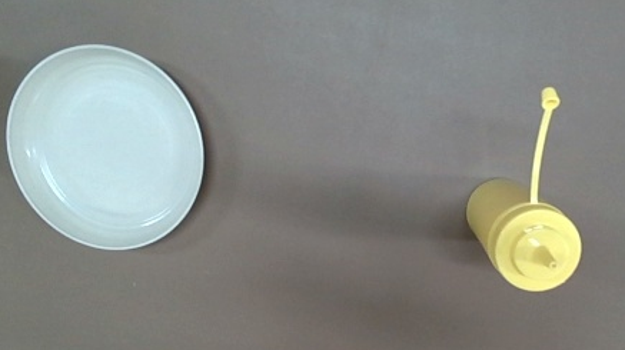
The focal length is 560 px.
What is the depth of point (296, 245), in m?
0.573
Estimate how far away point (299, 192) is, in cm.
55.9
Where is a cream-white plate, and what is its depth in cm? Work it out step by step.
Location: (103, 129)
Edge pixels: (105, 46), (105, 247)
Span in pixels = 247 - 46 = 201 px
Physical span ~ 19.7 cm
Depth = focal length * physical span / span in pixels = 560 * 19.7 / 201 = 54.9 cm
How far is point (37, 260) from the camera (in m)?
0.596
